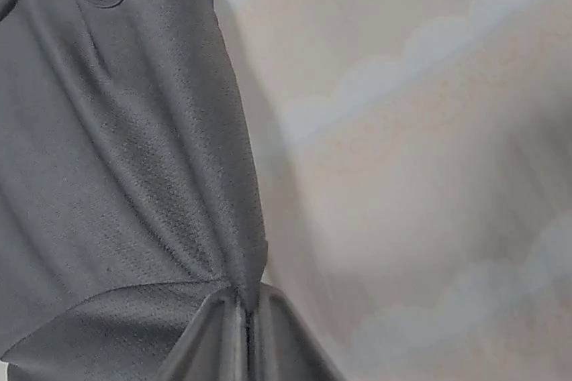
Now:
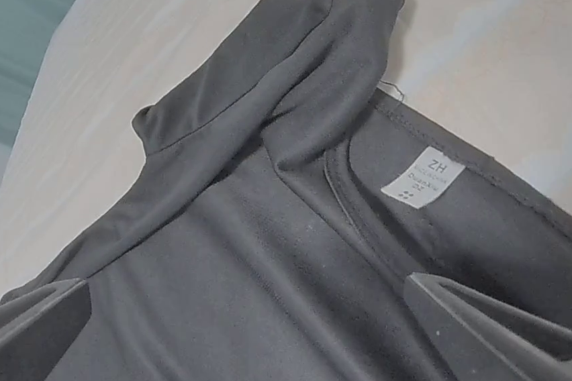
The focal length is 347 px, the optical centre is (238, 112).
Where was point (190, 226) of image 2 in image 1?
[5, 20]
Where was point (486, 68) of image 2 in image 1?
out of view
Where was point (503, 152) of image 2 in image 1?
out of view
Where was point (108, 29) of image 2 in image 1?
out of view
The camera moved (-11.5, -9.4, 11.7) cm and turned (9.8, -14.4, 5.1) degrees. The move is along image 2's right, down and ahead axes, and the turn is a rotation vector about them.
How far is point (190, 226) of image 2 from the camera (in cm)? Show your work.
Same point in image 1: (5, 20)
Lens distortion: too large to triangulate
Estimated depth ≈ 22.6 cm
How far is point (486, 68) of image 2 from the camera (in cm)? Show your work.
Same point in image 1: out of view, so can't triangulate
Estimated depth ≈ 13.8 cm
